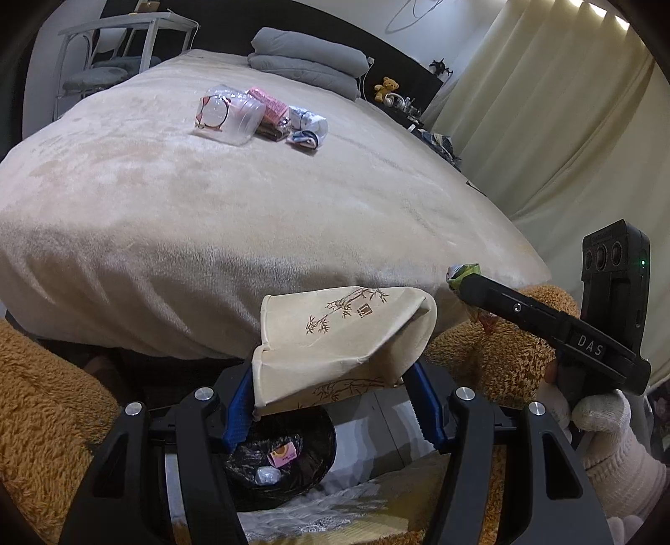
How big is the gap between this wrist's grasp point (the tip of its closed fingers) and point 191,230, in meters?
0.136

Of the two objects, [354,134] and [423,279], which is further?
[354,134]

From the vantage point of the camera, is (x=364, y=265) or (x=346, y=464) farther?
(x=346, y=464)

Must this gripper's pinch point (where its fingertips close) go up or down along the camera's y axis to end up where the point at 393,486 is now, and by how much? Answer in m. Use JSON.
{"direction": "down", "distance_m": 0.299}

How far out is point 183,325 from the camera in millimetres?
194

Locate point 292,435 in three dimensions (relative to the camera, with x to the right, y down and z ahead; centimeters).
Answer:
(-9.6, 33.9, 48.7)

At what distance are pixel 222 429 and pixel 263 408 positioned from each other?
2.0 centimetres

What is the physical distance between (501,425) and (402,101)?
7.854 ft

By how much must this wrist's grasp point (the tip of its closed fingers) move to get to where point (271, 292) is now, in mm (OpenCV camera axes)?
(-55, -24, 85)

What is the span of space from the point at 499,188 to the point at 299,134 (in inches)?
62.14

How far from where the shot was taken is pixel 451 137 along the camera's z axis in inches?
67.92

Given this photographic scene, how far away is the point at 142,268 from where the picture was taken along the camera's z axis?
149 millimetres

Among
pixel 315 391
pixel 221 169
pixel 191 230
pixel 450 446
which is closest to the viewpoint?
pixel 450 446

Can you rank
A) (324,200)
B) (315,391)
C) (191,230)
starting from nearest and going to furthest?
1. (315,391)
2. (191,230)
3. (324,200)

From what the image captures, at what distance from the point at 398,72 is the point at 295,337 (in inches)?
97.77

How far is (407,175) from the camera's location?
1.583 feet

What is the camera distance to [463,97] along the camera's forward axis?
155.7cm

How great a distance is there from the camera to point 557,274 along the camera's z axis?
2.952 feet

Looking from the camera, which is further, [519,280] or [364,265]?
[519,280]

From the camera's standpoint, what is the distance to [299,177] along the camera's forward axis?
283 millimetres

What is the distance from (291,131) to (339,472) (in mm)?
710

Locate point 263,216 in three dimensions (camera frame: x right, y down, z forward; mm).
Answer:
(-64, -55, 215)

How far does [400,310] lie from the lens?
0.101 meters

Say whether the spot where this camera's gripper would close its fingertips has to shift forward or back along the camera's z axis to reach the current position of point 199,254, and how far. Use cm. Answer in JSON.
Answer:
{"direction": "forward", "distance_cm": 3.9}

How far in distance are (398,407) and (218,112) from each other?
799 mm

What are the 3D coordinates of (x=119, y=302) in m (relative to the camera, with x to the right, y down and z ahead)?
(-0.171, 0.018, 0.150)

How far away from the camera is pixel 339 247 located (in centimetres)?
24.8
